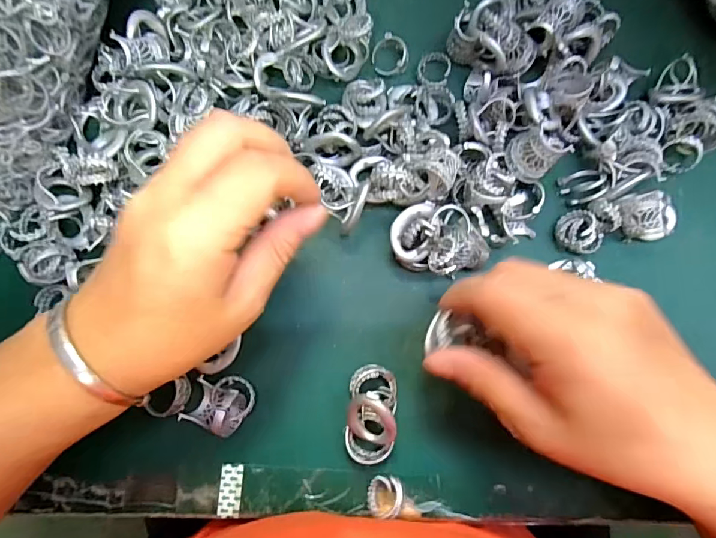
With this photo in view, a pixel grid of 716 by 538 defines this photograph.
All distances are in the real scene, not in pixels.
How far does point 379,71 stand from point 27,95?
8.25 inches

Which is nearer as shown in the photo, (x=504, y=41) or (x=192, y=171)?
(x=192, y=171)

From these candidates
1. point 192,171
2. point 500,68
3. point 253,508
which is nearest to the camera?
point 192,171

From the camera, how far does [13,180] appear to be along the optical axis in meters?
0.275

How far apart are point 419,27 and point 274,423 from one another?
279 mm

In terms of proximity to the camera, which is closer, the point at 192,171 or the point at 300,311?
the point at 192,171

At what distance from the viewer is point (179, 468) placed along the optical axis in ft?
0.862

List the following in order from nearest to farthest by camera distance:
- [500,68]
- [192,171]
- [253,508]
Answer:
[192,171] → [253,508] → [500,68]

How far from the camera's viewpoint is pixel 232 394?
0.252 metres

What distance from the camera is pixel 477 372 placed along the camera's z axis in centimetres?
20.1

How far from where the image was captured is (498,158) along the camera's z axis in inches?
10.95

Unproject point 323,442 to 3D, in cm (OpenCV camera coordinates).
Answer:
(-2.0, 10.2, 26.7)

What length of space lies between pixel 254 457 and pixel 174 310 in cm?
13.6

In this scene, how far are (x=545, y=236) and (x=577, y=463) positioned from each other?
0.151 m

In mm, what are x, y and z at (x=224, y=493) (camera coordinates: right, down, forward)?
(-77, 130, 260)

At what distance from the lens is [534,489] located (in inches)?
10.30

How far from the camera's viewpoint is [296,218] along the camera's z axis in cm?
19.8

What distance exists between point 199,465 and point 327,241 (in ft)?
0.500

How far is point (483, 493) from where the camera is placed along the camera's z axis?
0.261 metres

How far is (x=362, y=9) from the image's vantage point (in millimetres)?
307

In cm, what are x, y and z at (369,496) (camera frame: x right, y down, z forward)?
(0.6, 12.9, 25.6)

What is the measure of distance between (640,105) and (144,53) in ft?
1.020
